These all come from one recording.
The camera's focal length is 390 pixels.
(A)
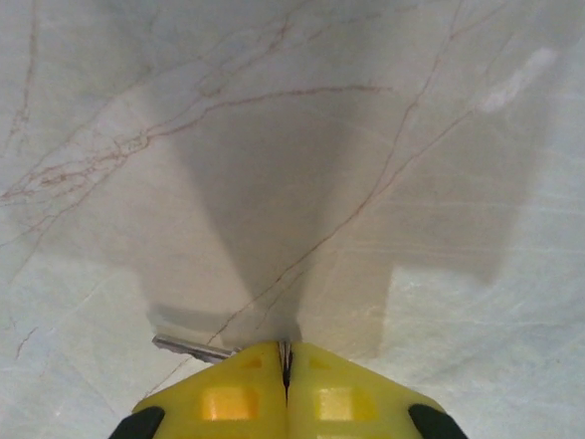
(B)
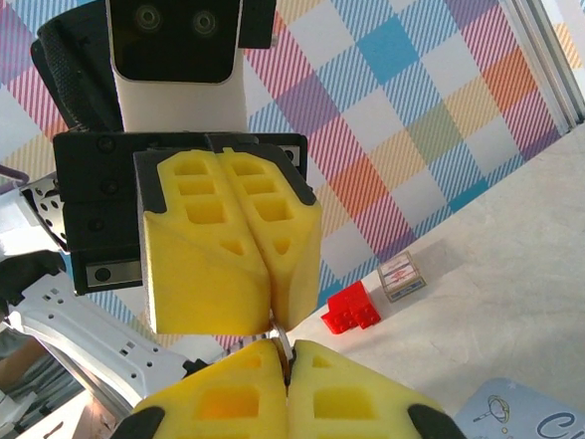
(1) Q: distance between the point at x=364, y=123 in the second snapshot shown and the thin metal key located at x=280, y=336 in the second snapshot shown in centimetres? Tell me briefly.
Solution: roughly 66.9 centimeters
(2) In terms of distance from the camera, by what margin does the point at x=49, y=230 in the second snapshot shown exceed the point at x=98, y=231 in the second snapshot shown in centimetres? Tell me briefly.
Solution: Estimated 13.7 centimeters.
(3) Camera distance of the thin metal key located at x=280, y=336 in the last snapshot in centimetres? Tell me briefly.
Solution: Maybe 8.8 centimeters.
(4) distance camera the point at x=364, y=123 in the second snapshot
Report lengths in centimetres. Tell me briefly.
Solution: It's about 71.2 centimeters away.
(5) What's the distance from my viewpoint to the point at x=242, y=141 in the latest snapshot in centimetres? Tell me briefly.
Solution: Around 14.1 centimeters.
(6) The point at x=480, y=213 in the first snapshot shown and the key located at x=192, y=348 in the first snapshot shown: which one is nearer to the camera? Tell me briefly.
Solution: Closer: the point at x=480, y=213 in the first snapshot shown
